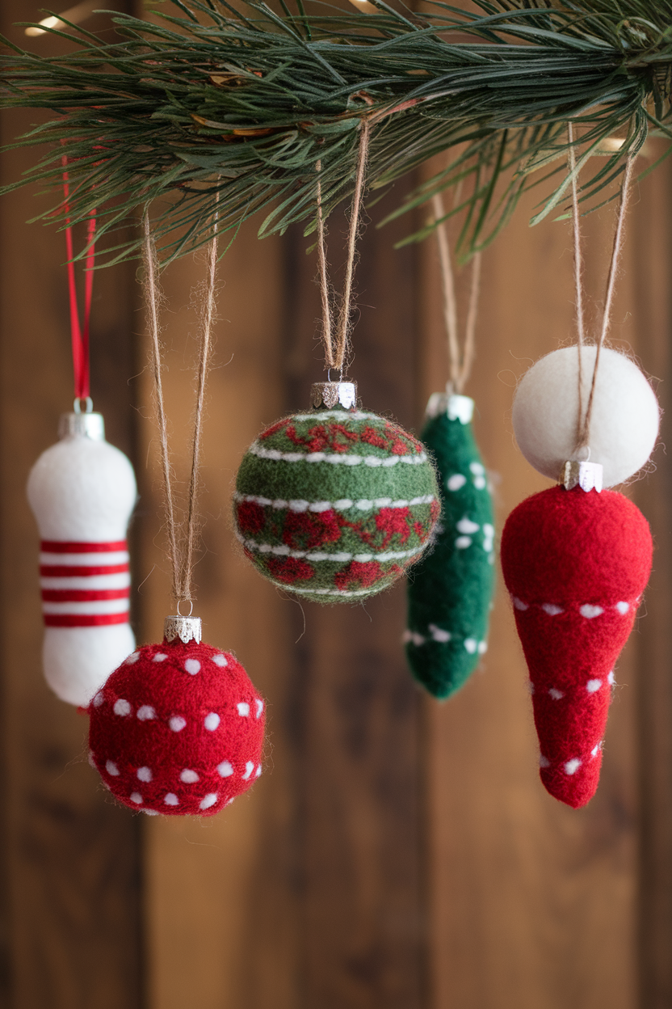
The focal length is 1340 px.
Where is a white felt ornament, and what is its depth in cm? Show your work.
Pixel: (84, 555)
Endpoints: (81, 414), (84, 707)
Apparent size = √((84 - 81)² + (707 - 414)²) = 293 px
Real size ≈ 11.0 cm
Distance from the camera = focal length · real size / apparent size = 1340 · 11.0 / 293 = 50.3 cm
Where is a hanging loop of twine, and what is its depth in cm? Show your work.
Pixel: (207, 321)
Endpoints: (146, 212), (182, 599)
Apparent size = √((182 - 146)² + (599 - 212)²) = 389 px
Real size ≈ 12.2 cm
Distance from the camera = focal length · real size / apparent size = 1340 · 12.2 / 389 = 42.0 cm
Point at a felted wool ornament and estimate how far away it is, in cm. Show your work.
Pixel: (573, 619)
Endpoints: (570, 804), (579, 487)
Apparent size = √((579 - 570)² + (804 - 487)²) = 317 px
Real size ≈ 9.6 cm
Distance from the camera = focal length · real size / apparent size = 1340 · 9.6 / 317 = 40.6 cm
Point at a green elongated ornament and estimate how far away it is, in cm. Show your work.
Pixel: (452, 556)
Endpoints: (447, 695), (461, 395)
Apparent size = √((461 - 447)² + (695 - 395)²) = 300 px
Real size ≈ 11.8 cm
Distance from the camera = focal length · real size / apparent size = 1340 · 11.8 / 300 = 52.7 cm
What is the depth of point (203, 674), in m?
0.410
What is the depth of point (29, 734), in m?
0.694
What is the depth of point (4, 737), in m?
0.693
